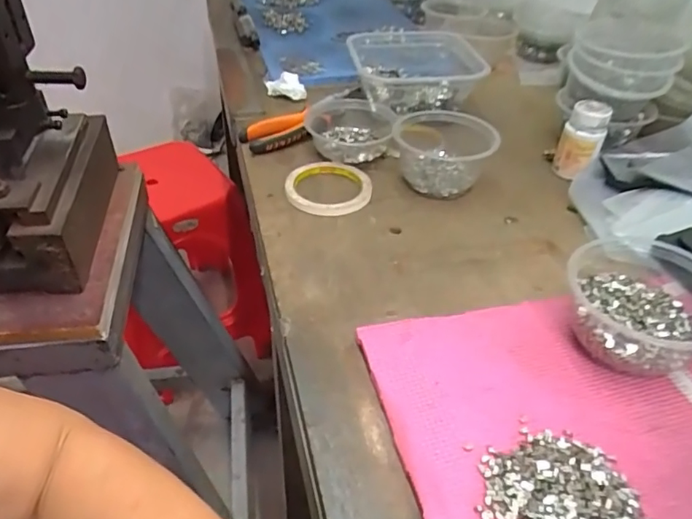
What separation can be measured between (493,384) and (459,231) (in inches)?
7.68

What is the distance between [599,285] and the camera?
0.443m

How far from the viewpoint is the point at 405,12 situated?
1.090 m

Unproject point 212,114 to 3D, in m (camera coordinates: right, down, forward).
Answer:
(-0.405, -0.438, 1.594)

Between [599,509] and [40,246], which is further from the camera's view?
[40,246]

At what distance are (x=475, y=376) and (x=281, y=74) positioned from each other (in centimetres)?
53.6

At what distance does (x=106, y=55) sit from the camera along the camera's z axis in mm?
1023

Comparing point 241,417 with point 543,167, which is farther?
point 241,417

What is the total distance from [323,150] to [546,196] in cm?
26.4

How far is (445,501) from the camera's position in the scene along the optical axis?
339mm

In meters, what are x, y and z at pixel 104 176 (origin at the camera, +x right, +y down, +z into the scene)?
(-0.322, -0.110, 0.694)

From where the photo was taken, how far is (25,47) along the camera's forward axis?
48.3 cm

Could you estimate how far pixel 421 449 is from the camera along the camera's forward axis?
366mm

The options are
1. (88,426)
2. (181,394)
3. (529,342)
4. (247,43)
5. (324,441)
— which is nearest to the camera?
(88,426)

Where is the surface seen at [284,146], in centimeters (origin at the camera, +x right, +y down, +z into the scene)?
(-7.7, -14.1, 66.5)

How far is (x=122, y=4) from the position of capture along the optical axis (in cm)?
91.1

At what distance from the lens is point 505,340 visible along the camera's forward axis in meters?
0.438

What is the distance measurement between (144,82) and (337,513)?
1.140 metres

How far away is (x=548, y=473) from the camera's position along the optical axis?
1.136 feet

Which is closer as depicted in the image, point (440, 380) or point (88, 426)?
point (88, 426)

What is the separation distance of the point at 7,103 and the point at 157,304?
431 millimetres

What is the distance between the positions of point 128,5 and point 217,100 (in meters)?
0.634

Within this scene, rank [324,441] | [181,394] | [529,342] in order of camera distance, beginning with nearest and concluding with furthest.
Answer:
[324,441], [529,342], [181,394]
